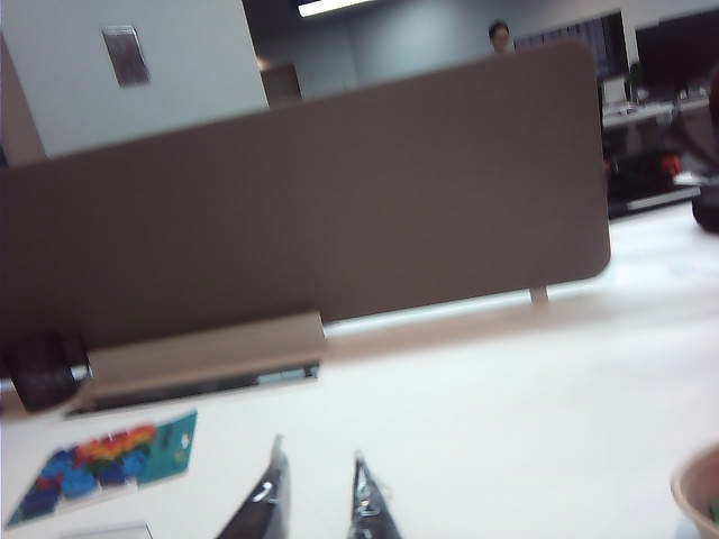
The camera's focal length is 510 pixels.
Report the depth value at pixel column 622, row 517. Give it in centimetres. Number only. 35.5
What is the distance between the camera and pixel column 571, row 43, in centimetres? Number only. 63.8
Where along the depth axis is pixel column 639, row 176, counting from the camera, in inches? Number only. 43.2
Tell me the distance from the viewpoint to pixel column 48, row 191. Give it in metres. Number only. 0.738
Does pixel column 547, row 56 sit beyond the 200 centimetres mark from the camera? Nope
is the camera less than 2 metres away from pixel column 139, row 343 Yep
